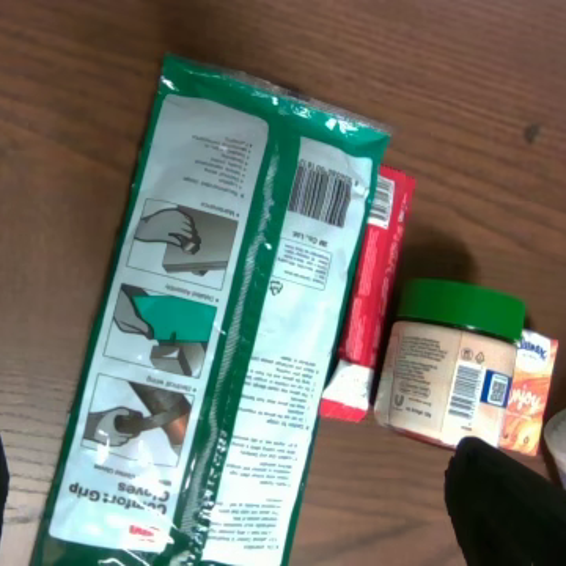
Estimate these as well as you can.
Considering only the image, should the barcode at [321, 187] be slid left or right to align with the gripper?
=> left
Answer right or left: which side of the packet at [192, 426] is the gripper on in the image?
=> right
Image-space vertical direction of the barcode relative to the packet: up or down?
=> up
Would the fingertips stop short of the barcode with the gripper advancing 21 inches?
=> no
